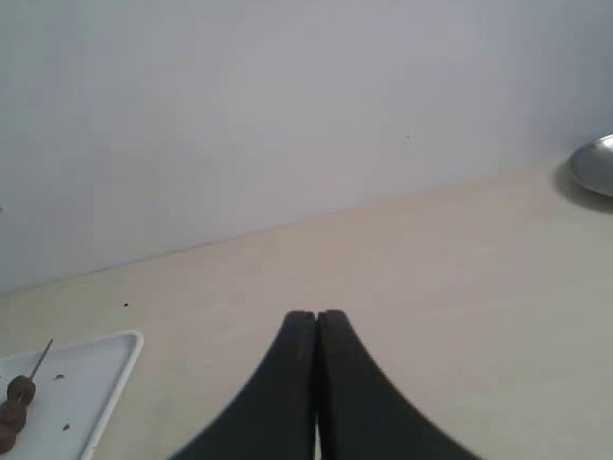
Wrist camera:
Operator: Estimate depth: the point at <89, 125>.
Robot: 61.8 centimeters.
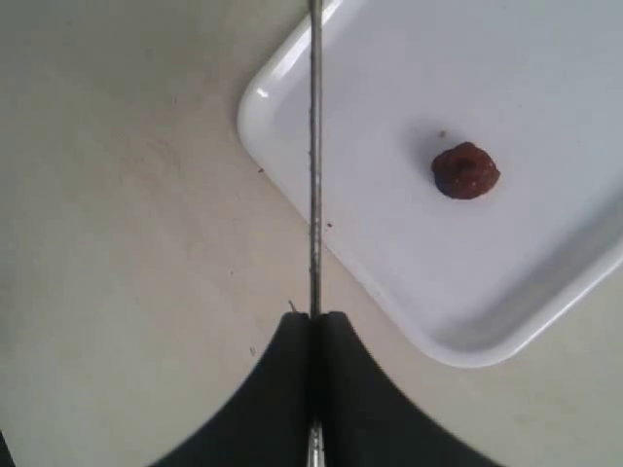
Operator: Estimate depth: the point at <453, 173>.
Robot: 20.6 centimeters.
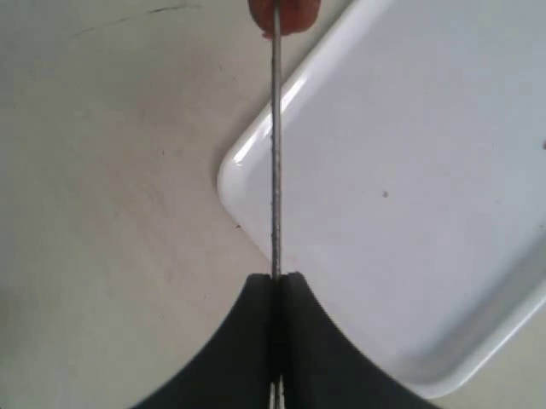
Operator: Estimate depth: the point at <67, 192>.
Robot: 38.5 centimeters.
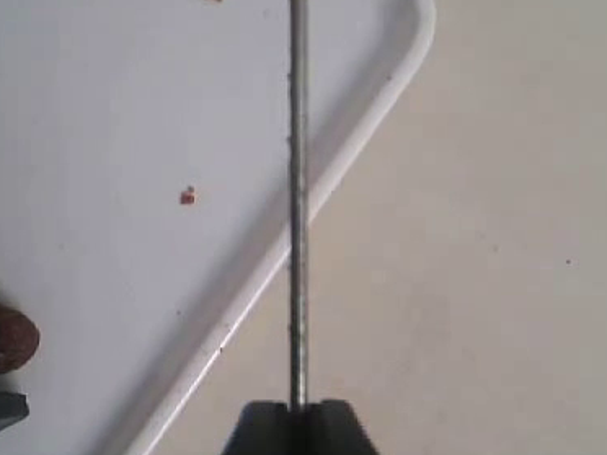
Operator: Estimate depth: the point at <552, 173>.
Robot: 27.0 centimeters.
